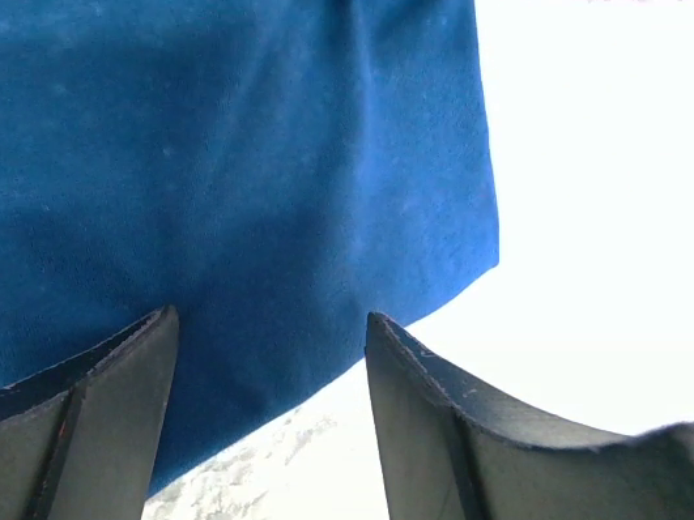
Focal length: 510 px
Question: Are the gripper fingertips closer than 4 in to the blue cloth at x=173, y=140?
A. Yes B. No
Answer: A

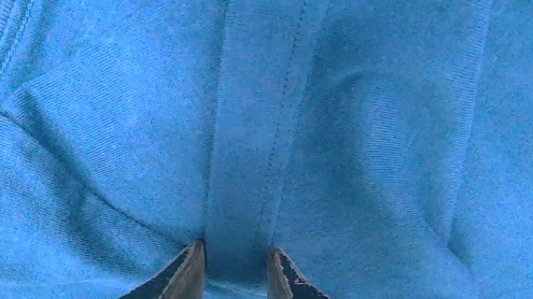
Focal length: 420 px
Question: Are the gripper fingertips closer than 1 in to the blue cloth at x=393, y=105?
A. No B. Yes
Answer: A

